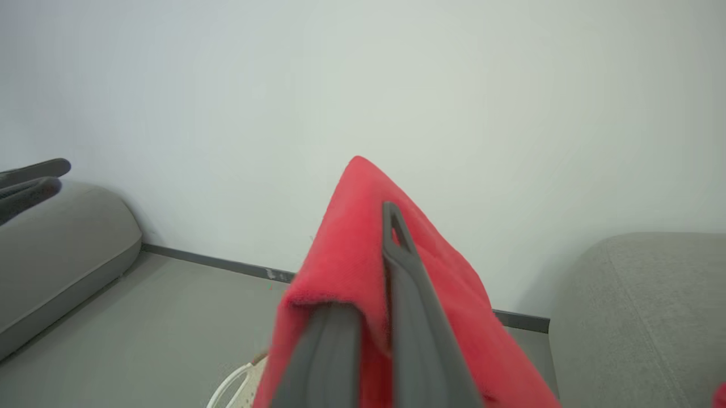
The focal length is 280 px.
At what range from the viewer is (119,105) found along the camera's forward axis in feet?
2.518

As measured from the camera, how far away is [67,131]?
37.42 inches

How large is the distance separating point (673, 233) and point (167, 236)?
4.445ft

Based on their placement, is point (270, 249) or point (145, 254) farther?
point (145, 254)

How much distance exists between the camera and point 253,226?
0.809 m

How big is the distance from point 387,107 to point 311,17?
19.7 cm

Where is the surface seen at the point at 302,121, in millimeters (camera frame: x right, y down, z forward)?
(-129, -165, 574)

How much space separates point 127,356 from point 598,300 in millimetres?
1010

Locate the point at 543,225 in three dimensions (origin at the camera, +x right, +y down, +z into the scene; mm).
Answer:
(319, 43, 494)

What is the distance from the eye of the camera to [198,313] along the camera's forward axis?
79.4 centimetres

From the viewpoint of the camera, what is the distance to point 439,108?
0.462 metres

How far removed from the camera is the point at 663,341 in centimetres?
25.5

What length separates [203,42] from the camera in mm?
565

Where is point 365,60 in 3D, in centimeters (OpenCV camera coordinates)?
(0.2, -23.8, 46.8)

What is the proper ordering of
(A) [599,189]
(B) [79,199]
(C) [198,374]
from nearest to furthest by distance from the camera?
(A) [599,189], (C) [198,374], (B) [79,199]

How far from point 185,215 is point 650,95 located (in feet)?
3.712

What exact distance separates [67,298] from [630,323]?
1228 mm

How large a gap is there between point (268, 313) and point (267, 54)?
25.50 inches

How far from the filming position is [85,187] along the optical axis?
0.835 m

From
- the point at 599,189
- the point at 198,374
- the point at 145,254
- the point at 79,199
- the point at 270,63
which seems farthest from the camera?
the point at 145,254

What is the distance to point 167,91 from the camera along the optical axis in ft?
2.211

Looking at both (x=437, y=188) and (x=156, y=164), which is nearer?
(x=437, y=188)

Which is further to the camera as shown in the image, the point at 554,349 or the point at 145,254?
the point at 145,254
